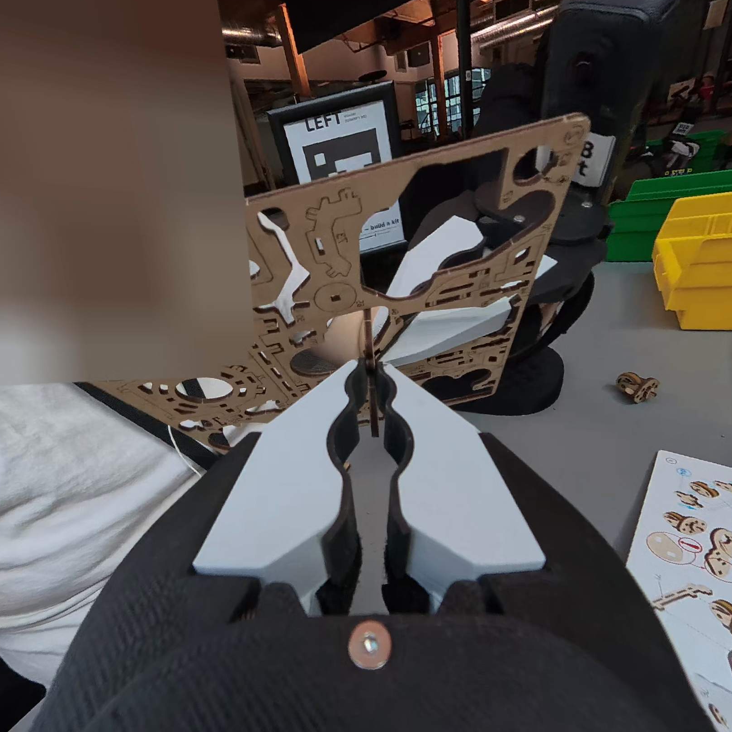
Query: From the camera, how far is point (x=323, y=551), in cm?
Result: 6.7 cm.
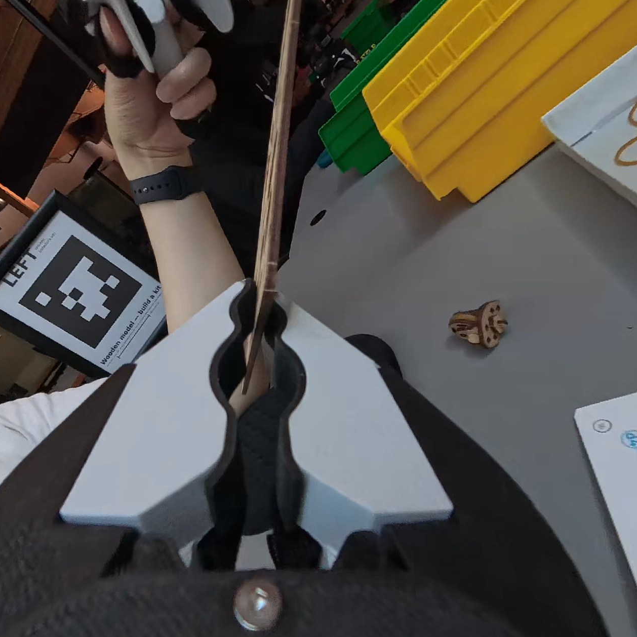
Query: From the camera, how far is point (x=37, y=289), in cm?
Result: 65.3 cm.
